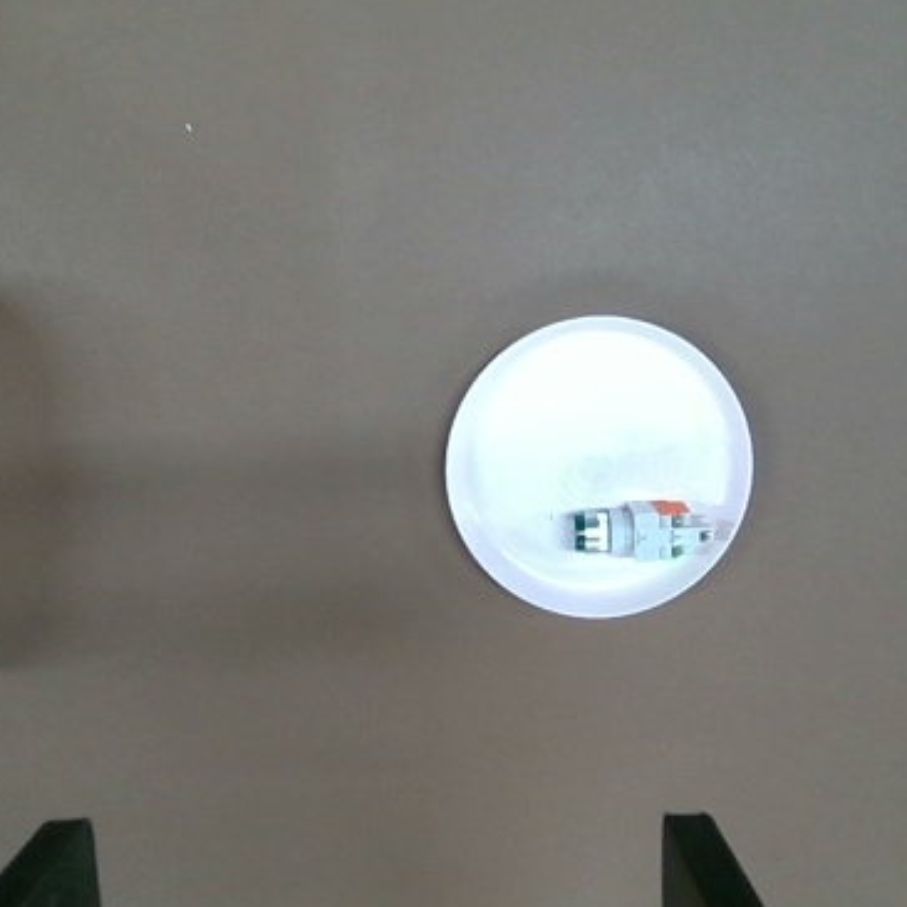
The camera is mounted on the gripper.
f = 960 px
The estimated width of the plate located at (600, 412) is 7.2 inches.
